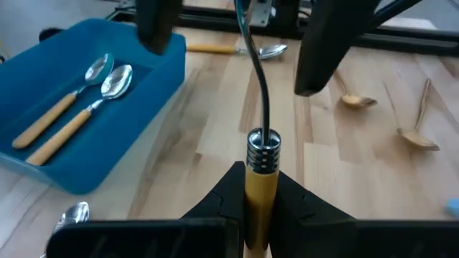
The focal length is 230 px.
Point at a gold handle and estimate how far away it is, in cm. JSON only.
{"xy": [36, 129], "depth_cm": 29.0}
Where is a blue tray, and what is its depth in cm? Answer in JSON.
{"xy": [41, 74], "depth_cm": 32.9}
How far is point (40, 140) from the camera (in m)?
0.291
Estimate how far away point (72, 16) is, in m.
2.483
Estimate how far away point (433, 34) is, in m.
0.475
